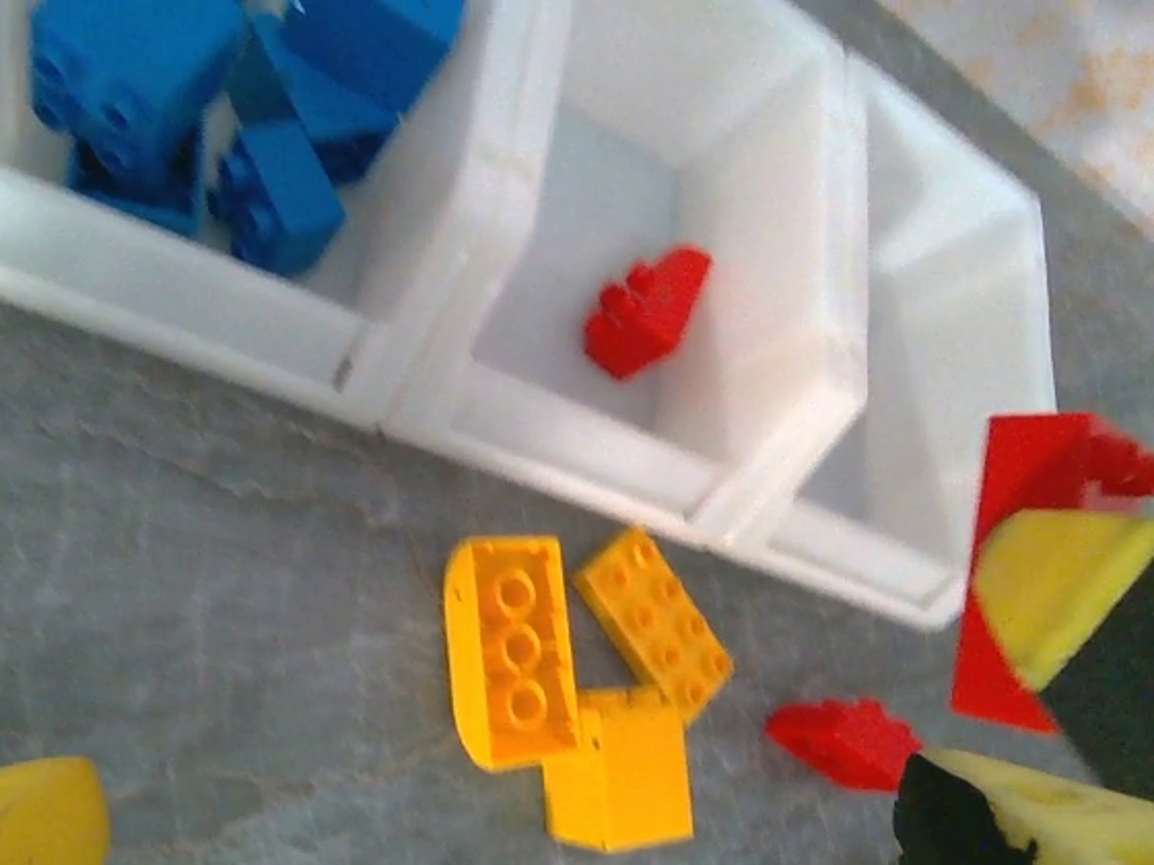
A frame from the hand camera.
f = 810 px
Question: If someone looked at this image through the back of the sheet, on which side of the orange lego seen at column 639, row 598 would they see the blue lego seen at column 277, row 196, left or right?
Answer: Right

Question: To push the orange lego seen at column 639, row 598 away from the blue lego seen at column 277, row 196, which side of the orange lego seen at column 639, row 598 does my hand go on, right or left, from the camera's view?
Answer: Left

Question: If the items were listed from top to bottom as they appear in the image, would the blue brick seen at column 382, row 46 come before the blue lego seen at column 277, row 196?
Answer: Yes

